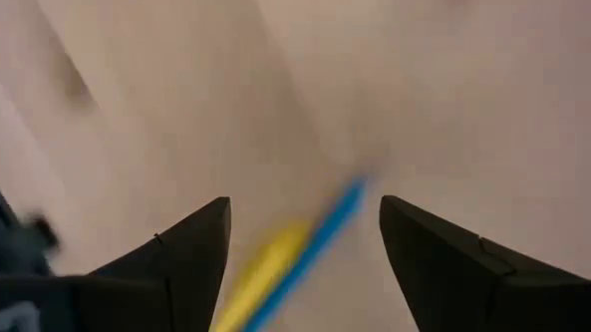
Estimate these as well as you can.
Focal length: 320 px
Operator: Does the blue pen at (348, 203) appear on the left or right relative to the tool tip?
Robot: right
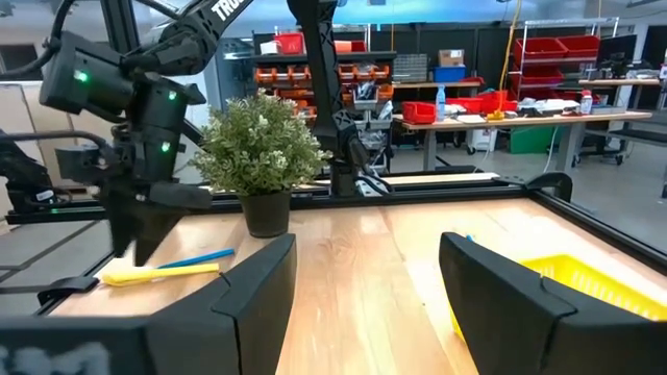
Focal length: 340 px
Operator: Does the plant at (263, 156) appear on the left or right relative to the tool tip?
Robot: left
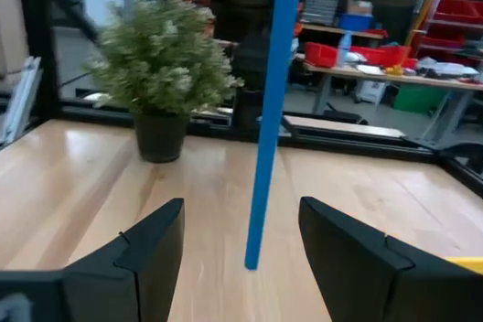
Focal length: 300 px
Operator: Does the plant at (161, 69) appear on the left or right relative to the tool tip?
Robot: left
